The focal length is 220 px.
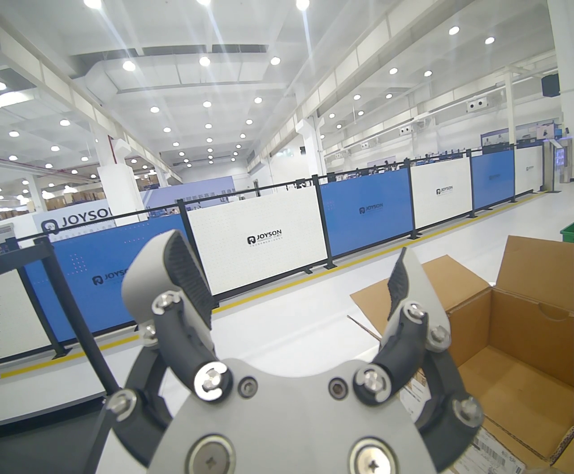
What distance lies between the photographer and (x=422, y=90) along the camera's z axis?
695.0 centimetres

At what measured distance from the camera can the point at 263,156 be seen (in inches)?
306.16

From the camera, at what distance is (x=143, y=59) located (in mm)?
4574

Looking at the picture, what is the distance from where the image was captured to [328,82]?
673.0cm

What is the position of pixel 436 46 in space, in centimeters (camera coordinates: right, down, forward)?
(401.5, -538.0, 553.2)

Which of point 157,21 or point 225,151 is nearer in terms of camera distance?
point 157,21

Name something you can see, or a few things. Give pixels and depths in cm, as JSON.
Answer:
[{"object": "box", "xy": [493, 322], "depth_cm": 45.7}]

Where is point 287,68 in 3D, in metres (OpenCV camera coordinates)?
(-0.169, -4.877, 6.022)

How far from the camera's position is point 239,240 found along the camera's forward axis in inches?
91.89

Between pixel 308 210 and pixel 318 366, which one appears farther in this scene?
pixel 308 210

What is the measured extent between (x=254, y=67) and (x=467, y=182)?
5.831m

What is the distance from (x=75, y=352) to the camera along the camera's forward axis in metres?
1.891

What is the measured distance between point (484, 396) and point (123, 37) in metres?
6.823

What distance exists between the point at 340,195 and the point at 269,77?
5.660 meters

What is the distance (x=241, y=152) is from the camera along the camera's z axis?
784.6 cm

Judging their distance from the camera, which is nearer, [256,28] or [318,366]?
[318,366]

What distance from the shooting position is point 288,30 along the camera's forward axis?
4.886m

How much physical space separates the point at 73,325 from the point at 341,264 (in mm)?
2557
